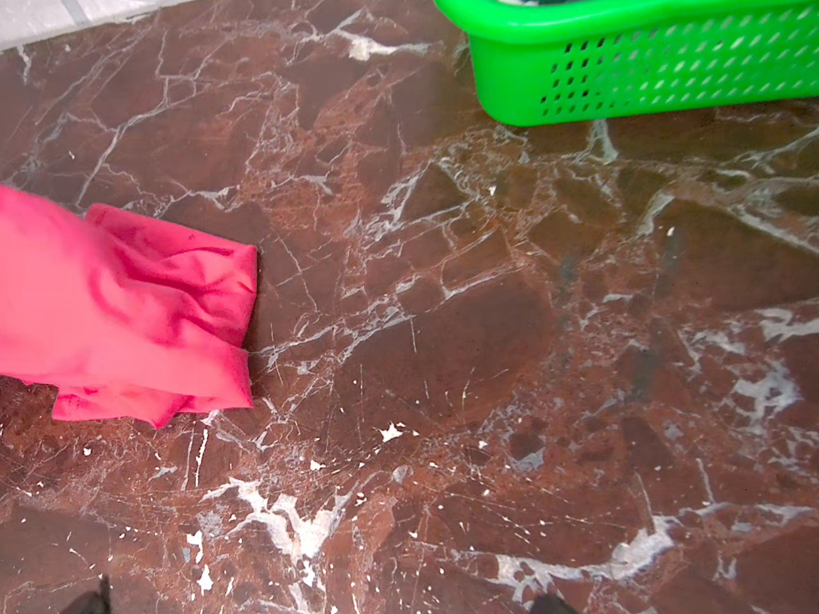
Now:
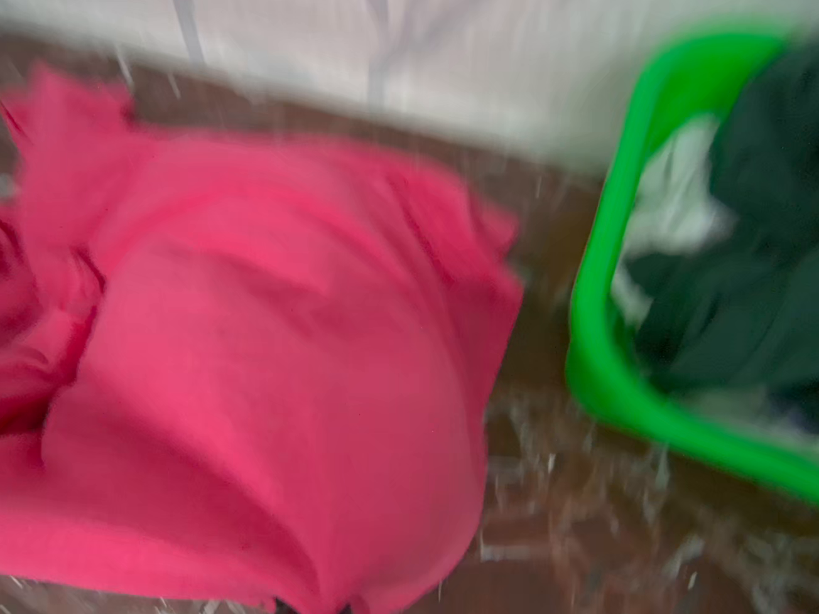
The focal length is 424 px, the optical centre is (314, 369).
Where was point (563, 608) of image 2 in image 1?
[543, 310]
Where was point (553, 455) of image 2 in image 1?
[493, 183]
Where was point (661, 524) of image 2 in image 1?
[622, 195]
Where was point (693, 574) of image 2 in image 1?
[669, 224]
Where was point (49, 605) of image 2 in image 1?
[60, 501]
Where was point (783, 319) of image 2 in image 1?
out of view
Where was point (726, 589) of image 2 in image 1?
[710, 224]
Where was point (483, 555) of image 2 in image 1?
[448, 296]
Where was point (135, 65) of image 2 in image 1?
[29, 46]
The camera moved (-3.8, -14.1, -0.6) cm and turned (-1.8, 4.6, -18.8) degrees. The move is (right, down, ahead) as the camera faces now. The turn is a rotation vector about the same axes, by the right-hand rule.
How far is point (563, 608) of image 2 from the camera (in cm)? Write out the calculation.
In image 1: (543, 310)
Lens distortion: small, but non-square pixels can throw off triangulation
Depth by eye ≈ 26.8 cm
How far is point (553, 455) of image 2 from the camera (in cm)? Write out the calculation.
In image 1: (493, 183)
Lens distortion: small, but non-square pixels can throw off triangulation
Depth by eye ≈ 29.5 cm
